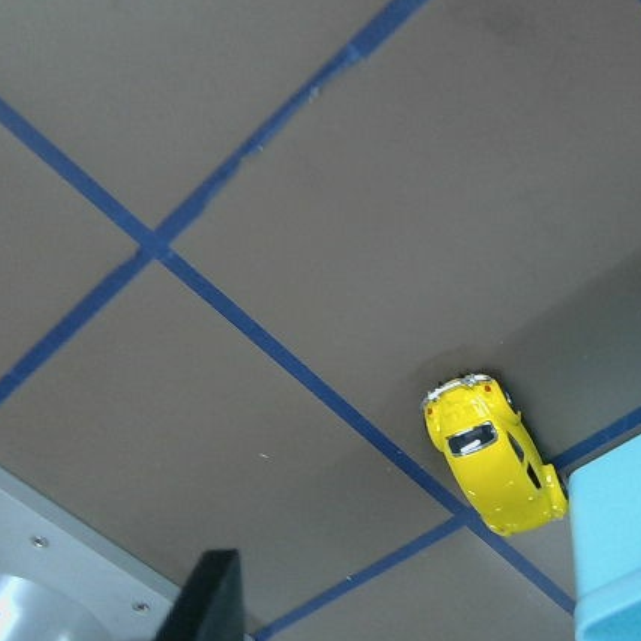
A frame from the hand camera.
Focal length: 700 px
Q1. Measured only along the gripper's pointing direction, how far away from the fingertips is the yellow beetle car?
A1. 0.189 metres.

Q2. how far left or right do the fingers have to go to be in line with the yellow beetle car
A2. Right: 0.025 metres.

